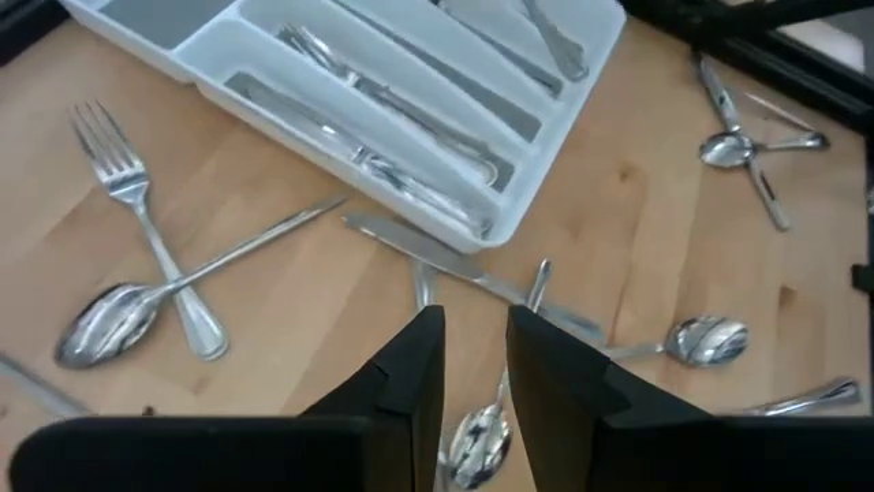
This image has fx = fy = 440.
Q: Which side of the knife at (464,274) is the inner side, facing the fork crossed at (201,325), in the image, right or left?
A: left
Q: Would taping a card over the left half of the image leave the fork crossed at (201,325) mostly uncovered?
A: no
